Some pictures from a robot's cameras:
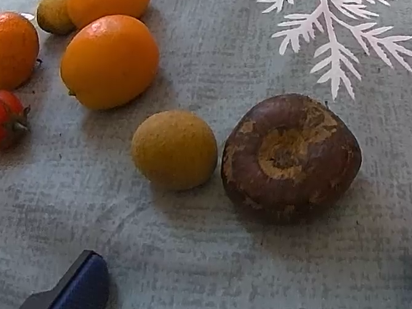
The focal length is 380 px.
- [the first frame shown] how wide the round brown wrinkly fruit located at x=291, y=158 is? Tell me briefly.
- Something like 3.9 centimeters.
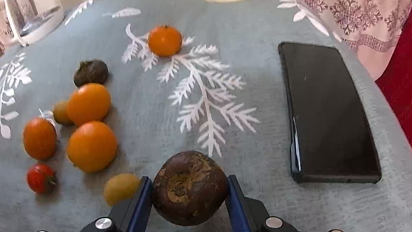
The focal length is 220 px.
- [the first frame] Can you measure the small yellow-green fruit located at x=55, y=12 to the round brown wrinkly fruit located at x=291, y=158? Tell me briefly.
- Best guess: 15.3 centimeters.
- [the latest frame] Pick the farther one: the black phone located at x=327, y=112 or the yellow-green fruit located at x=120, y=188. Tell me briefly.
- That's the black phone.
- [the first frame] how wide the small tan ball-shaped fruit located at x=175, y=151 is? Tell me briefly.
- I'd say 2.9 centimeters.
